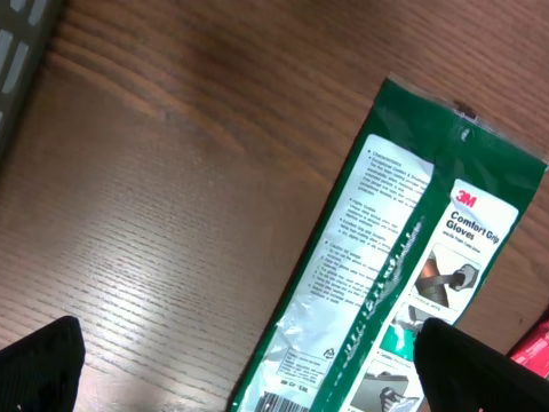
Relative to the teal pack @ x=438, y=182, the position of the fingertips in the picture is lower.
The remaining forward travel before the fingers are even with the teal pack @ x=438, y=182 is 16.6cm.
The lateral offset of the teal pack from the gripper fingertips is 13.3cm to the right.
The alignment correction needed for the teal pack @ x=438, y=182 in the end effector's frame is 13.3cm to the right and 2.5cm down.
